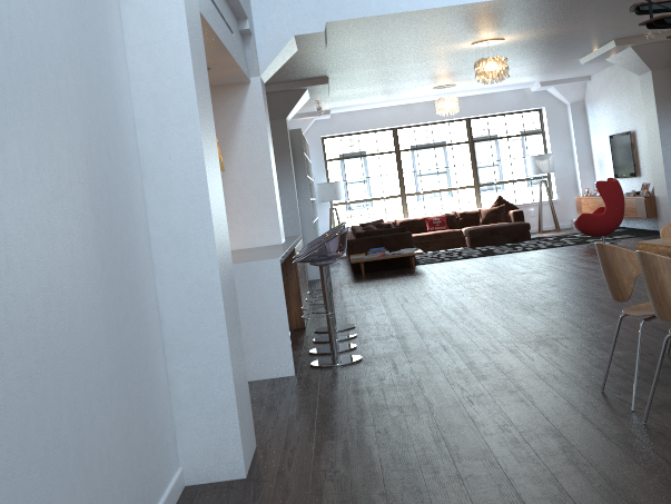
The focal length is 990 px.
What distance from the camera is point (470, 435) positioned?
4906 mm

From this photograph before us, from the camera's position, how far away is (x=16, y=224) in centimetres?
272

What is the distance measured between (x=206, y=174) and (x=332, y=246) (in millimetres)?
2816

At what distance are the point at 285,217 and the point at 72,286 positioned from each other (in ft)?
38.7

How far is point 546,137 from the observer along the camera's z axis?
2061 centimetres

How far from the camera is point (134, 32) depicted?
180 inches

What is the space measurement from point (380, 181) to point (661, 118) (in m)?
7.14

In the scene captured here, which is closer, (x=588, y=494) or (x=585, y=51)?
(x=588, y=494)

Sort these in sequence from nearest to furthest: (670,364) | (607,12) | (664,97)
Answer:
(670,364), (607,12), (664,97)

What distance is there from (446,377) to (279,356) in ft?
4.53

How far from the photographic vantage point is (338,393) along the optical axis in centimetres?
638

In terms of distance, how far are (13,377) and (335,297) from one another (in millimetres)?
9940

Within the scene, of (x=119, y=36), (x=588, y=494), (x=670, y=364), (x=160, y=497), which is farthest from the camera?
(x=670, y=364)

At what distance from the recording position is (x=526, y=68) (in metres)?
16.5

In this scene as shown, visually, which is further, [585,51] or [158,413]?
[585,51]

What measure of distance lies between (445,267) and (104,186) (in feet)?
36.9

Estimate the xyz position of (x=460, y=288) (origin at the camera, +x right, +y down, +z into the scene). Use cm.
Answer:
(146, 43, 1160)

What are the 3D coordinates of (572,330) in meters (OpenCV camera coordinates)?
(1.81, 0.60, 7.59)

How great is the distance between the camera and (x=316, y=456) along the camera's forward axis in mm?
4890

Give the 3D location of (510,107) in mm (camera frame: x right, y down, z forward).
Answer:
(3633, -3009, 20383)

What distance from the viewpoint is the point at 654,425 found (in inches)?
183

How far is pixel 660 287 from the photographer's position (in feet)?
14.1

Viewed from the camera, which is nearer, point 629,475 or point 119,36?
point 629,475
